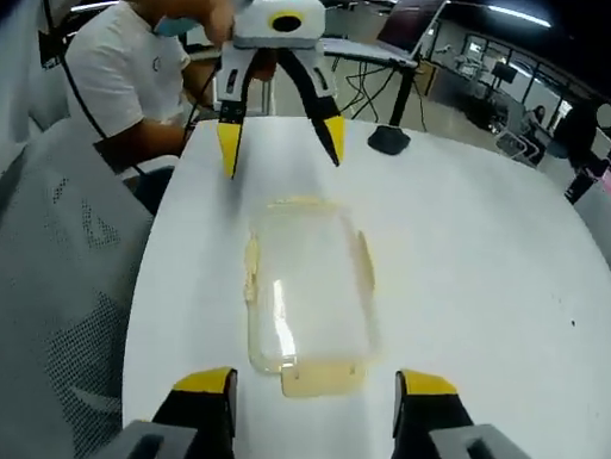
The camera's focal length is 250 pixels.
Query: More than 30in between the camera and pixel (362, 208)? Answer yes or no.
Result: No.
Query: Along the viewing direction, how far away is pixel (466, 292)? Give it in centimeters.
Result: ~23.5cm.
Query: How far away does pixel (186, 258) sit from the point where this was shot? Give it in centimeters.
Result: ~22.7cm.
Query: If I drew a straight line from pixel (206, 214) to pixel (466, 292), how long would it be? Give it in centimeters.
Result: ~30.9cm.
